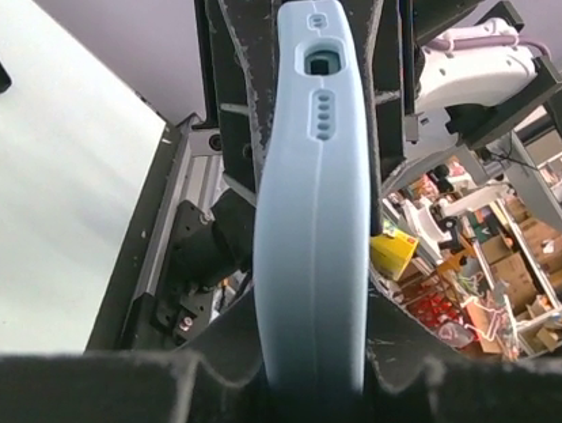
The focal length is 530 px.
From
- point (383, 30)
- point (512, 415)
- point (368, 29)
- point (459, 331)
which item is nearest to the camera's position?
point (512, 415)

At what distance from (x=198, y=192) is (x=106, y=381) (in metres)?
0.71

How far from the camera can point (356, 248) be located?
0.207ft

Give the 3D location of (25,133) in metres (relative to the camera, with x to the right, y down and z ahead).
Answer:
(-0.249, -0.076, 0.537)

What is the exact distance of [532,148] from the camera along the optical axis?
100.5 cm

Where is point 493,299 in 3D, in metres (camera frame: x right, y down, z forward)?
(1.597, 0.664, 3.881)

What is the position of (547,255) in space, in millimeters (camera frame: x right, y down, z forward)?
(2161, 354, 4129)

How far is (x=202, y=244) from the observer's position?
599mm

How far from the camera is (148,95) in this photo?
82.8 centimetres

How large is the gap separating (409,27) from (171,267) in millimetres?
468

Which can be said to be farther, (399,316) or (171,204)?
(171,204)

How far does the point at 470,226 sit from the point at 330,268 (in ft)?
15.28

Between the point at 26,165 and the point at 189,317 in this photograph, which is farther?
the point at 189,317

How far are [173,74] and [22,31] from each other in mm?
231

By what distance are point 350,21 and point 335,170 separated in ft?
0.24

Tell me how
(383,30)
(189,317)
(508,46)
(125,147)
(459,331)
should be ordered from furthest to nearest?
(459,331) > (125,147) > (189,317) > (508,46) > (383,30)

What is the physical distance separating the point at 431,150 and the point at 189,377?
1.670ft

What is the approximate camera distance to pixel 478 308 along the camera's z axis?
3.76 metres

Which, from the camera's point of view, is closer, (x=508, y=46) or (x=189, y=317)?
(x=508, y=46)

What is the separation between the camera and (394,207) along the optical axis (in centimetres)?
150.8

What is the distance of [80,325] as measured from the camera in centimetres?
47.2

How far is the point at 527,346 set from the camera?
4.11 metres

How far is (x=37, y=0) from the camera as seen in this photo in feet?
2.40
